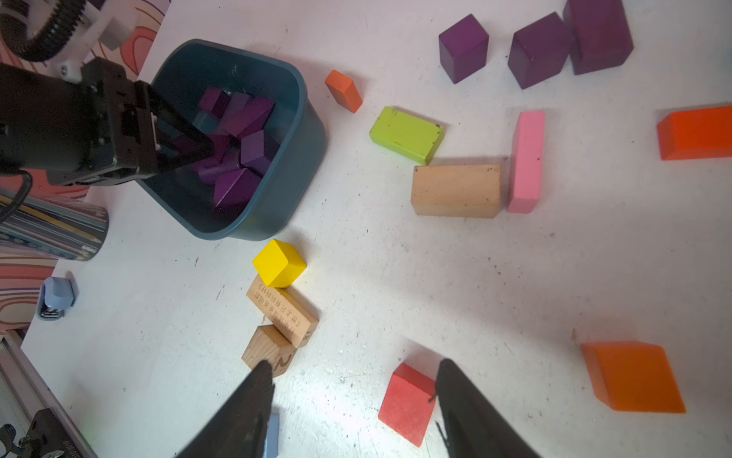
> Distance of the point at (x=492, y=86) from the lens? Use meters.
0.227 meters
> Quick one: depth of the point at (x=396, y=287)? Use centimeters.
21.6 centimeters
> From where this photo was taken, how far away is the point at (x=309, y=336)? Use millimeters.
233 millimeters
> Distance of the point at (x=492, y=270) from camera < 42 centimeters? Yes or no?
yes
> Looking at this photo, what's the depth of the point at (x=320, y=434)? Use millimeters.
212 millimeters
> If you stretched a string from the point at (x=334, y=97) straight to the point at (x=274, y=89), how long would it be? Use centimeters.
6.6 centimeters
